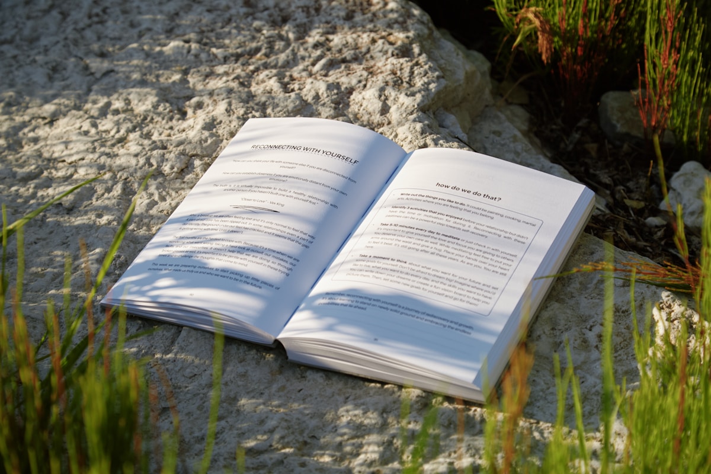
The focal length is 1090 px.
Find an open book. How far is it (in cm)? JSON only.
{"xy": [361, 253], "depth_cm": 65.3}
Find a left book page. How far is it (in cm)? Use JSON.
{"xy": [259, 227], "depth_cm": 67.4}
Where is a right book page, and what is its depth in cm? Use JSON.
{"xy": [444, 268], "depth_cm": 63.7}
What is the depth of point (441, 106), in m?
0.83
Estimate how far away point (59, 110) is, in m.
0.82
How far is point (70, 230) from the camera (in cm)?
72.8
